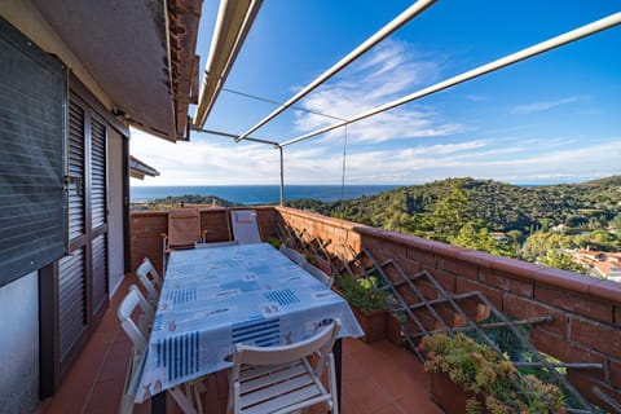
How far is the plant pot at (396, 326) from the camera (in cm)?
222.9
